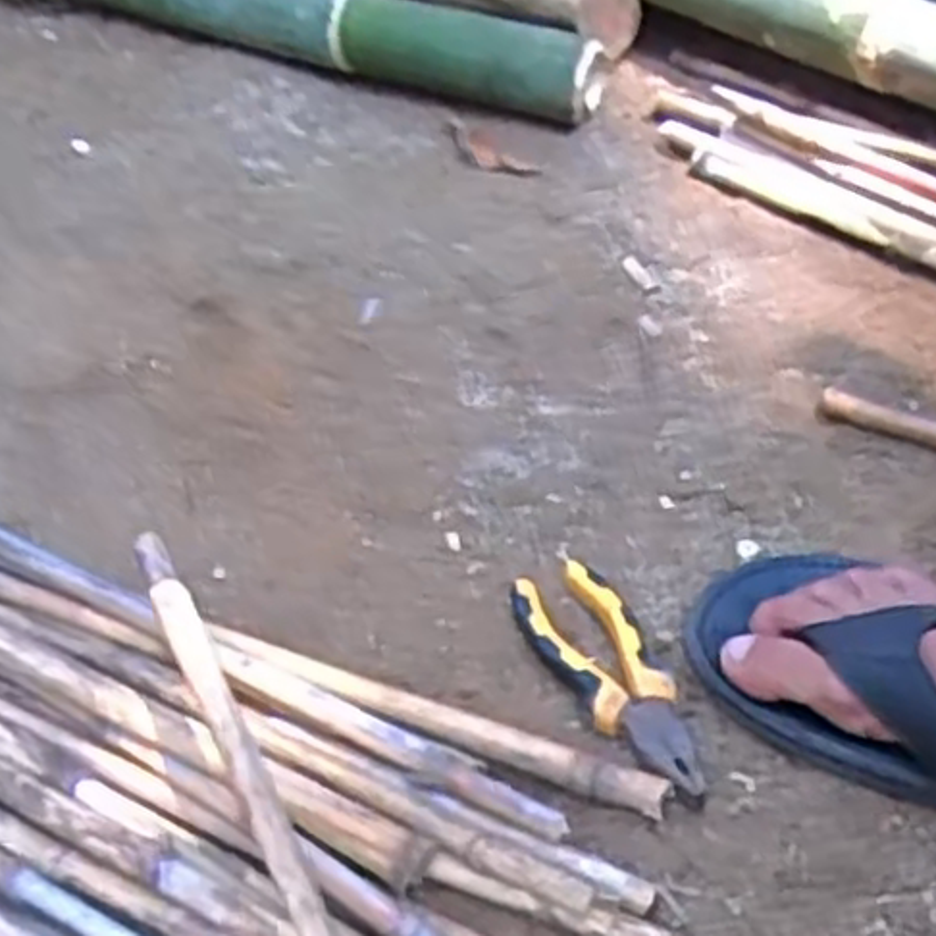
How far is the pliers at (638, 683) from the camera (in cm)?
61.6
